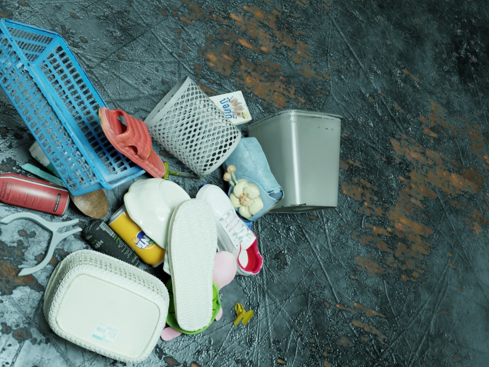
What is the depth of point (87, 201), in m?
1.085
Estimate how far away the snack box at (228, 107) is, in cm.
132.9
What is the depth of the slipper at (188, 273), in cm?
107.4
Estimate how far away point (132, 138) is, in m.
1.091
